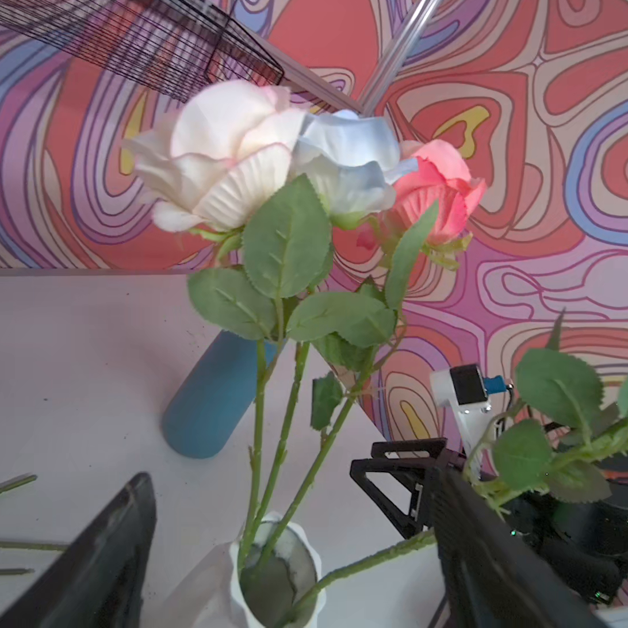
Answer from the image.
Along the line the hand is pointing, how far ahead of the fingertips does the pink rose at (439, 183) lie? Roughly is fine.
Approximately 16 cm.
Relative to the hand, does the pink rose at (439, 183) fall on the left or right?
I'm going with right.
